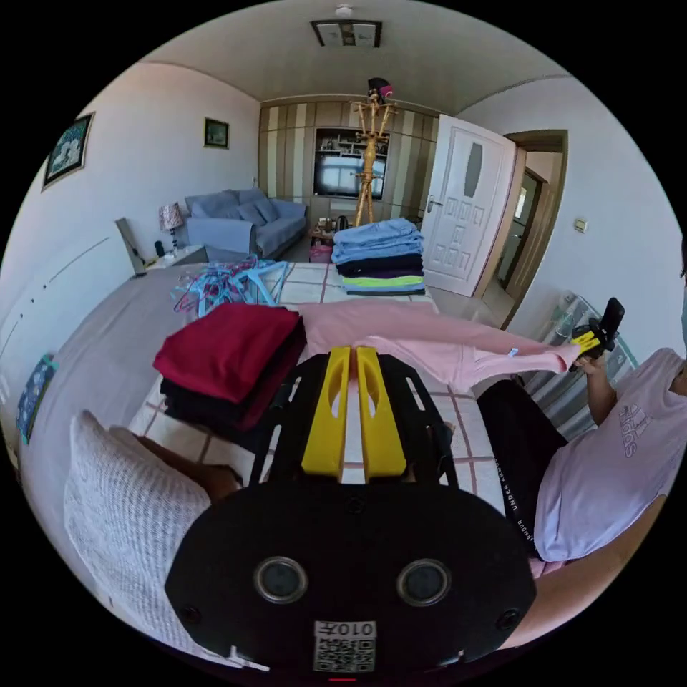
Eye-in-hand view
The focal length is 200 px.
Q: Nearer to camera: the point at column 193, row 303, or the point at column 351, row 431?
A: Going with the point at column 351, row 431.
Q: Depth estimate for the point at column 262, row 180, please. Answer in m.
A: About 3.39 meters from the camera.
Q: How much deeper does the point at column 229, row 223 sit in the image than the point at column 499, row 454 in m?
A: The point at column 229, row 223 is 1.27 meters farther back.
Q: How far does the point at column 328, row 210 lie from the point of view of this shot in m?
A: The depth is 3.91 meters.
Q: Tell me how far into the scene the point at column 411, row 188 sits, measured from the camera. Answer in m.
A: The depth is 3.47 meters.
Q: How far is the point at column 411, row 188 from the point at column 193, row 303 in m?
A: Just about 4.84 meters.
